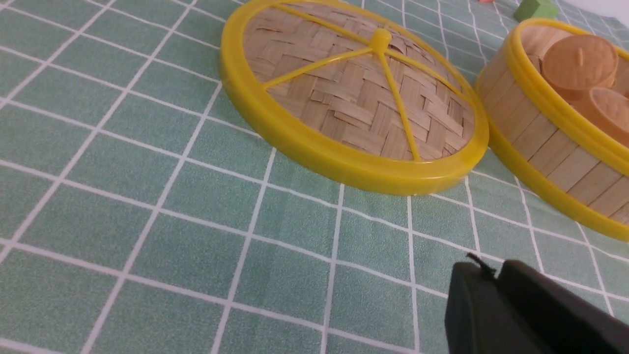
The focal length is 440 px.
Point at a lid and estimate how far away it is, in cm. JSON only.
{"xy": [363, 93], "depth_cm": 30.4}
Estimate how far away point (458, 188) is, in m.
0.323
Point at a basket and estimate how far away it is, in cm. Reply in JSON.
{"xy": [530, 128], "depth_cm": 34.2}
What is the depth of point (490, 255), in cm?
28.9
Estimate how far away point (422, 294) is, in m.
0.248
